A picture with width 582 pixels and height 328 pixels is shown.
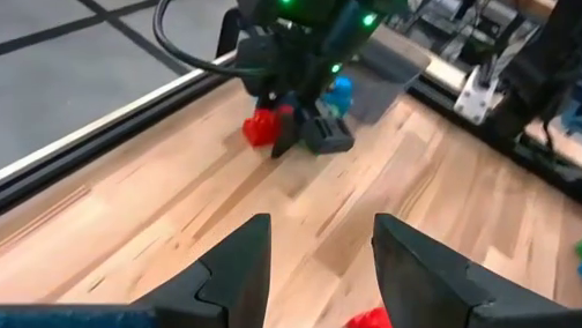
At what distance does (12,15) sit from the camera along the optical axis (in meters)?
1.761

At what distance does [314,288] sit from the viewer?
1.199ft

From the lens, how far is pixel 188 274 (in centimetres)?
6.8

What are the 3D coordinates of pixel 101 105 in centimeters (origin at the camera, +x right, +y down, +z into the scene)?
(-79.4, -24.3, 155.9)

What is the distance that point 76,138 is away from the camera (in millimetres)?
383

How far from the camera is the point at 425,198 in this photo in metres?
0.489

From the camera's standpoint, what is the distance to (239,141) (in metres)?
0.463

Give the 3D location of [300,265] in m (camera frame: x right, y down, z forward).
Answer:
(0.010, 0.102, 0.378)

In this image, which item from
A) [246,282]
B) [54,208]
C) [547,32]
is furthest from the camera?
[547,32]

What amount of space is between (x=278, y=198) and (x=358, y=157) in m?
0.140

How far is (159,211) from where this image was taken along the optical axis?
0.372 m

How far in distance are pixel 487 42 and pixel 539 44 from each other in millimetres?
2240

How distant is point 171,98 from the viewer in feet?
1.522

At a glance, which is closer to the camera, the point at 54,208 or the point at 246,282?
the point at 246,282

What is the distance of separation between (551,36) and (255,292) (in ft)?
1.917

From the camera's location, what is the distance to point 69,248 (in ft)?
1.067

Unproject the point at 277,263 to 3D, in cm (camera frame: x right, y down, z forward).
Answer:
(-1.3, 10.0, 37.2)

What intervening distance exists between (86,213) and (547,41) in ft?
1.972

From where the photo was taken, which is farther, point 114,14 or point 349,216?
point 114,14

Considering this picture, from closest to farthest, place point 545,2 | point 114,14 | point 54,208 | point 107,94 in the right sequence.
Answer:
point 54,208 < point 545,2 < point 107,94 < point 114,14

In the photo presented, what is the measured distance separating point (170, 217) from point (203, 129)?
129mm

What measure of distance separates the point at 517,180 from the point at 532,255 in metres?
0.137

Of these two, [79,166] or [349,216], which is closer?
[79,166]
